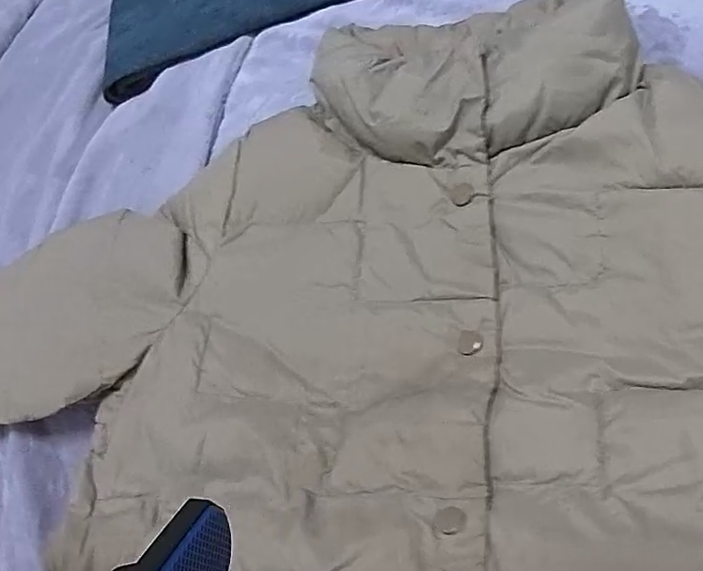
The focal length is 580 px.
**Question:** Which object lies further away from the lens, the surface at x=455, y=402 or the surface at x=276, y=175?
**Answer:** surface at x=276, y=175

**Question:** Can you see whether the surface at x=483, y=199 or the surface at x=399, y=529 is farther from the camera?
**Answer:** surface at x=483, y=199

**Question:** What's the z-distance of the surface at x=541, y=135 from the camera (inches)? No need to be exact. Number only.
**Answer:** 14

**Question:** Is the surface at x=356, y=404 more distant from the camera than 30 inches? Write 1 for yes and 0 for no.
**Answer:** 0

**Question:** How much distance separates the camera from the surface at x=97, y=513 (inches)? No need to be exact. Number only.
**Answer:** 14

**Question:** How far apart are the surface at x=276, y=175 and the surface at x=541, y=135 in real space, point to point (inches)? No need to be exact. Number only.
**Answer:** 8

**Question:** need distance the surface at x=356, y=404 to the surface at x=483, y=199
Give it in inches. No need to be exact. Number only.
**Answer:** 6

